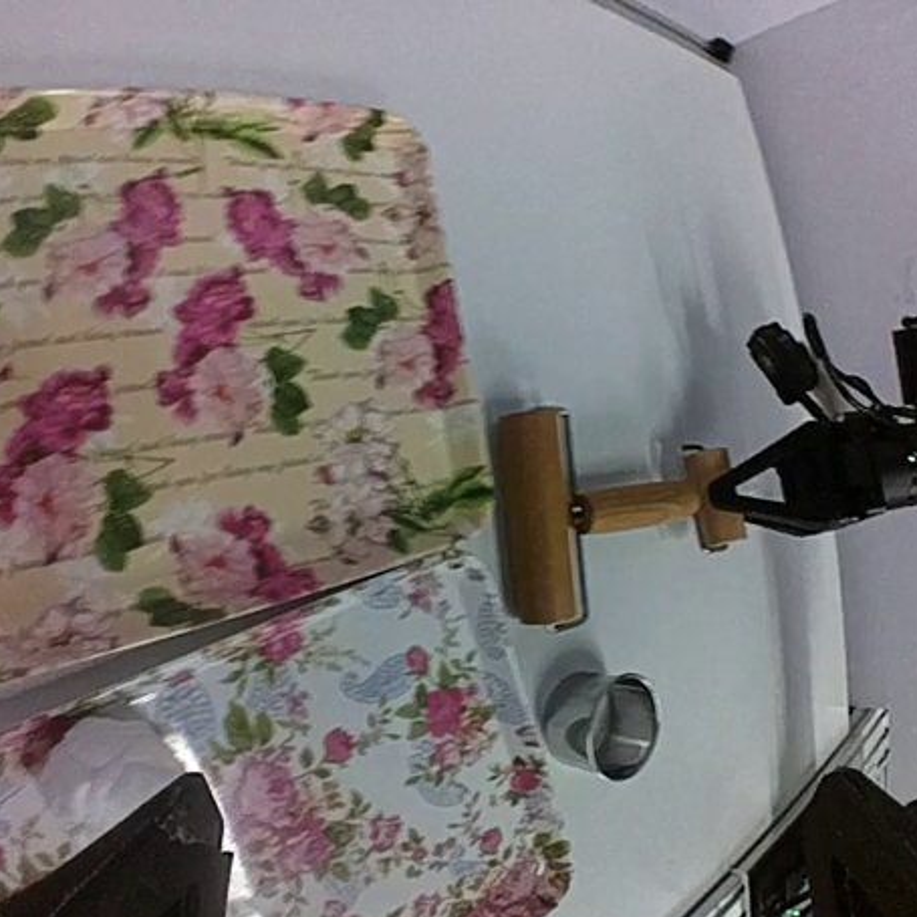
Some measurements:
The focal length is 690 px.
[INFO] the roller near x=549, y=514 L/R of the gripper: right
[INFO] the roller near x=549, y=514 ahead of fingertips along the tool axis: 22.9 cm
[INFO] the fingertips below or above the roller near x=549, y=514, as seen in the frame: below
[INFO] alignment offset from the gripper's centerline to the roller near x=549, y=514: 1.1 cm to the right, 7.5 cm down
